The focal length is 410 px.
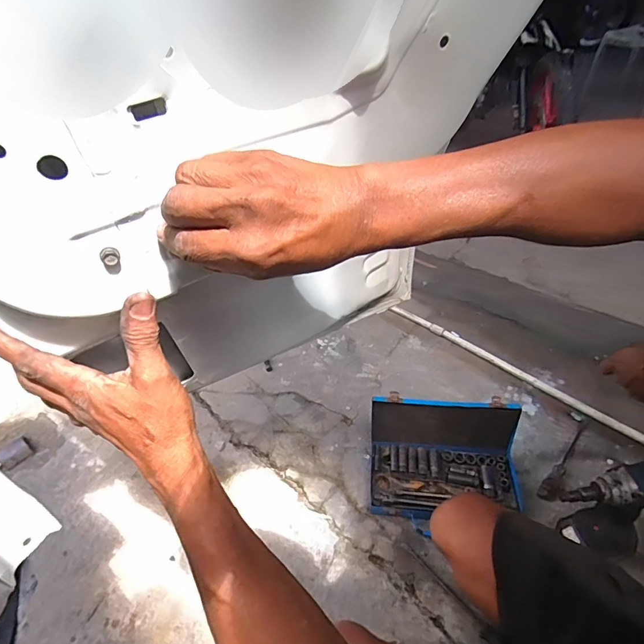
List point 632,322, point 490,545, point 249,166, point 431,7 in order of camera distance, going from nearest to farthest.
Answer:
point 249,166 → point 431,7 → point 490,545 → point 632,322

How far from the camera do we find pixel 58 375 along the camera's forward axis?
0.29 m

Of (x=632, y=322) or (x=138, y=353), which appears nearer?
(x=138, y=353)

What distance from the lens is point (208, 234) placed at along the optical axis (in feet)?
0.78

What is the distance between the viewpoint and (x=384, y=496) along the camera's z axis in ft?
2.75

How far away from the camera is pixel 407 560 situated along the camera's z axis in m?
0.78

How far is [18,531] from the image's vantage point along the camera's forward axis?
0.41m

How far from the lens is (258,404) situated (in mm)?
1127

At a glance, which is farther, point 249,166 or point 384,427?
point 384,427

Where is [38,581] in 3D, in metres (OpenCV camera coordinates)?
(-0.578, 0.528, 0.835)

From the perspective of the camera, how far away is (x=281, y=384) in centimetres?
115.2

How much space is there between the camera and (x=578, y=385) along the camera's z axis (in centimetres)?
100.9

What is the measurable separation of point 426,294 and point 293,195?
1.15 metres

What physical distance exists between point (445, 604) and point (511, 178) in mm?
755

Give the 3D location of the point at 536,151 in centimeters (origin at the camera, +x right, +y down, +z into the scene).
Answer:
(13.8, -10.9, 26.4)

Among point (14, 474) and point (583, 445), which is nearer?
point (583, 445)

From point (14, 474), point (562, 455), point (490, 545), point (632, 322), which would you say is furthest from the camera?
point (632, 322)

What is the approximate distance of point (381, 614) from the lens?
73.0 cm

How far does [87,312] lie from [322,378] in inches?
35.45

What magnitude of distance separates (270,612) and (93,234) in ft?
0.92

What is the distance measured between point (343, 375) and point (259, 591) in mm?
885

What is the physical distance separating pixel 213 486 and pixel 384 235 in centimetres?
22.3

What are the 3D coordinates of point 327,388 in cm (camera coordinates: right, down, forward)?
(1.4, 18.3, 112.9)
